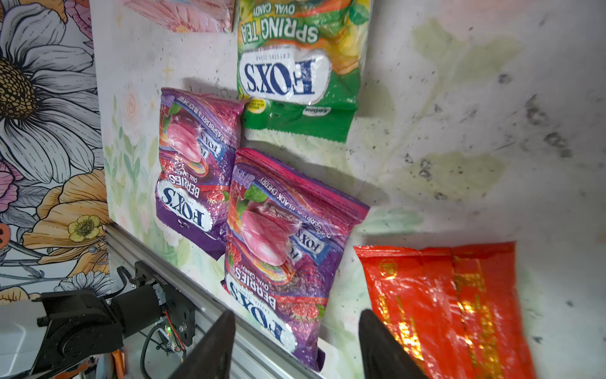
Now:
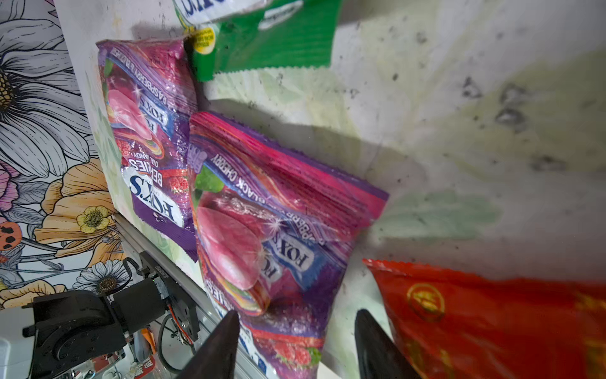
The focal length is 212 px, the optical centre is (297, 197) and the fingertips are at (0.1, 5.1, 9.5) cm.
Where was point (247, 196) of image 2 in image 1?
[283, 205]
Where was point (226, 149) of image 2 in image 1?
[268, 175]
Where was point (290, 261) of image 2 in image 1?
[308, 248]
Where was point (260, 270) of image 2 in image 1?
[287, 254]
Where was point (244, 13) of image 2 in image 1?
[294, 103]
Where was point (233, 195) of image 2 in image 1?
[272, 204]
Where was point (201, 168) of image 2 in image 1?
[250, 186]
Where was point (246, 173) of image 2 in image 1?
[284, 191]
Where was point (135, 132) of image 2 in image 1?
[182, 155]
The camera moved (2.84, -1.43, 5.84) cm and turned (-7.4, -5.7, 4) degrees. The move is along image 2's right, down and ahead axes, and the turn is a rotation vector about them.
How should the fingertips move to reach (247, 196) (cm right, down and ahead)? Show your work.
Same point in image 1: (283, 205)
Lens distortion: small
Without the rotation = (283, 205) rotated by (7.4, 5.7, -4) degrees = (304, 178)
Disparity in x = 304 − 247 = 57 px
Pixels from centre = 304 − 297 = 7 px
Depth = (focal length × move right − pixels from centre × move ahead) / disparity = (212 × 2.84 − 7 × 5.84) / 57 = (602.08 − 40.88) / 57 = 561.2 / 57 = 9.8 cm
Right of the camera = (x − centre x) × depth / focal length = (247 − 297) × 9.8 / 212 = -2.3 cm
Down from the camera = (y − centre y) × depth / focal length = (196 − 197) × 9.8 / 212 = 0.0 cm
Offset = (right, down, depth) − fingertips = (-2.3, 0.0, 9.8) − (0.1, 5.1, 9.5) = (-2.4, -5.1, 0.3) cm
Would closing now pinch that exact spot? no
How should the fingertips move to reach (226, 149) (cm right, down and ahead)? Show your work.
Same point in image 1: (268, 175)
Lens distortion: small
Without the rotation = (268, 175) rotated by (7.4, 5.7, -4) degrees = (286, 149)
Disparity in x = 286 − 226 = 60 px
Pixels from centre = 286 − 297 = -11 px
Depth = (focal length × move right − pixels from centre × move ahead) / disparity = (212 × 2.84 − (-11) × 5.84) / 60 = (602.08 − (-64.24)) / 60 = 666.32 / 60 = 11.1 cm
Right of the camera = (x − centre x) × depth / focal length = (226 − 297) × 11.1 / 212 = -3.7 cm
Down from the camera = (y − centre y) × depth / focal length = (149 − 197) × 11.1 / 212 = -2.5 cm
Offset = (right, down, depth) − fingertips = (-3.7, -2.5, 11.1) − (0.1, 5.1, 9.5) = (-3.8, -7.6, 1.6) cm
Would closing now pinch that exact spot? no
